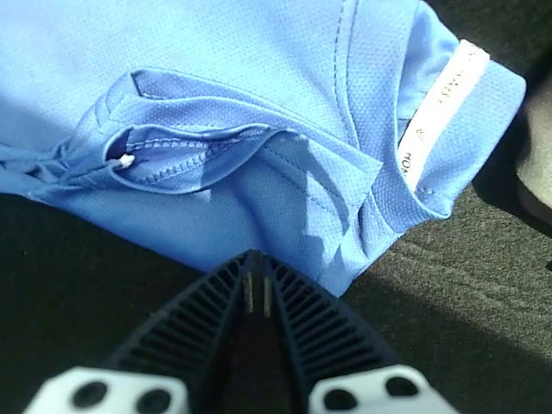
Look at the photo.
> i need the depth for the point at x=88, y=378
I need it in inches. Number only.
2.9
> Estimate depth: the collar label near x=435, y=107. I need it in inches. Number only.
5.5
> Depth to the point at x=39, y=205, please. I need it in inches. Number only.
7.1
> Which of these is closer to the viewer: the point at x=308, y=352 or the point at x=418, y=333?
point at x=308, y=352
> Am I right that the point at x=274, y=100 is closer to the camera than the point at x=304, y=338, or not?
Nope.
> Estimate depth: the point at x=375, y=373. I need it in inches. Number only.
3.1
